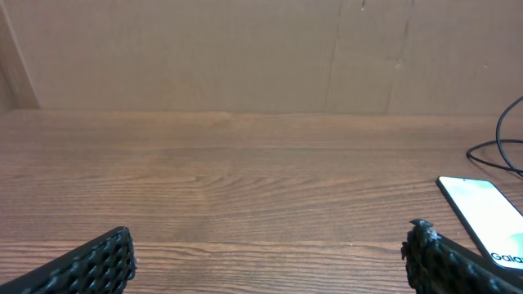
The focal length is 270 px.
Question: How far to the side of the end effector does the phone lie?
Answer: Just about 0.287 m to the right.

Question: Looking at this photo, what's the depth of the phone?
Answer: The camera is 0.328 m from the phone.

